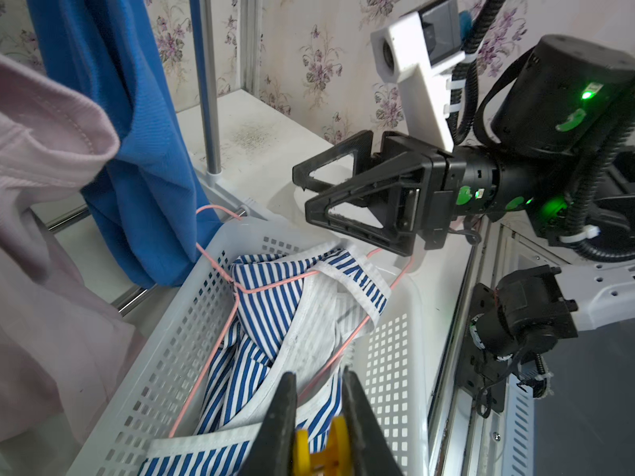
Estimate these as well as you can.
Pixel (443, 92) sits 170 mm from the camera.
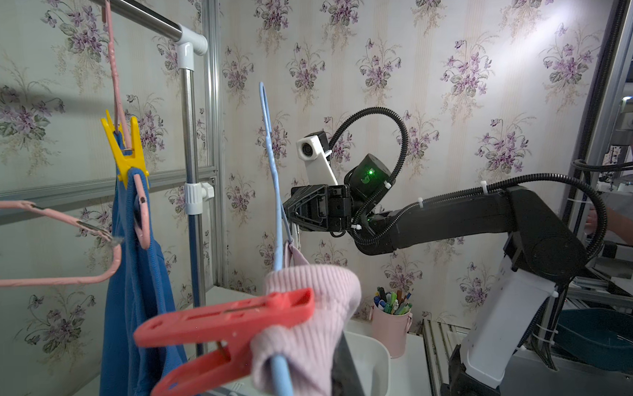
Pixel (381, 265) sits 777 mm from the camera.
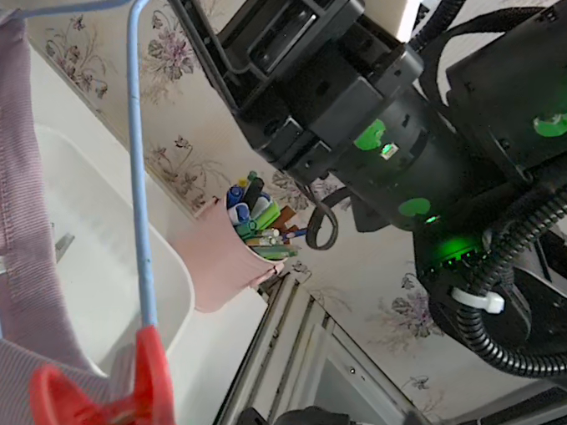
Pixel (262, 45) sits 225 mm from the camera.
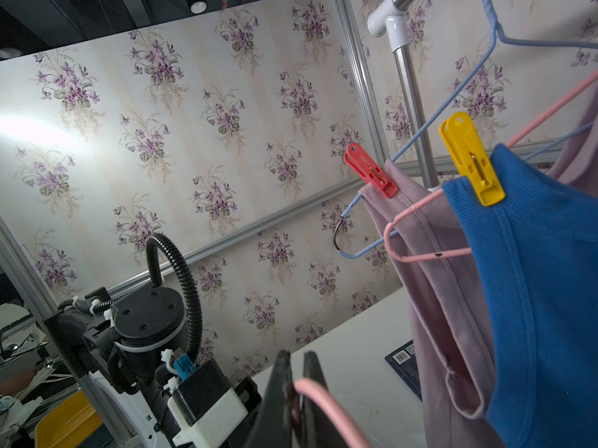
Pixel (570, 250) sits 151 mm from the camera.
